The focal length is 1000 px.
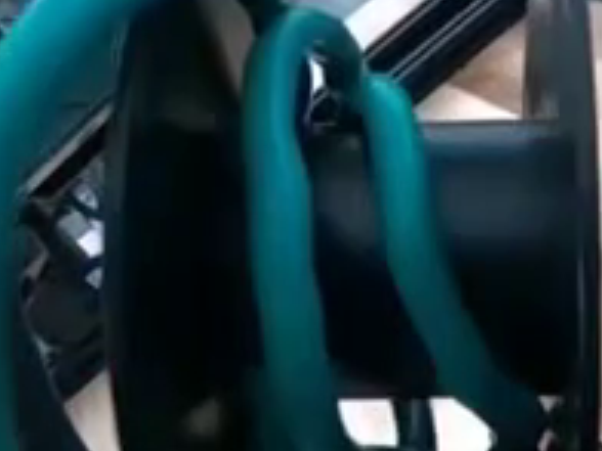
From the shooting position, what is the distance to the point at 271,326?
0.342 ft

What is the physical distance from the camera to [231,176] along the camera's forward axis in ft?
0.375

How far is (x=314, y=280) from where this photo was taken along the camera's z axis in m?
0.106

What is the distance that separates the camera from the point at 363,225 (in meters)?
0.110

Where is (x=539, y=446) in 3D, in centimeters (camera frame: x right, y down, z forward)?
(2.4, 2.2, 9.7)

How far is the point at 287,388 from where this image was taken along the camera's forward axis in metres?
0.105

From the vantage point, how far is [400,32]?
2.239ft

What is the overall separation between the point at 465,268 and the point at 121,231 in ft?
0.117

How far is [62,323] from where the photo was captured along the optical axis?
0.609 m

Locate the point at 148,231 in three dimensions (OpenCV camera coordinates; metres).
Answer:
(-0.014, 0.001, 0.101)

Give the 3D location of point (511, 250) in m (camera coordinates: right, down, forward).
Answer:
(0.023, 0.003, 0.105)

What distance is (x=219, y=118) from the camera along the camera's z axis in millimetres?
113

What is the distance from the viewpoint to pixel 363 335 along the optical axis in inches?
4.38
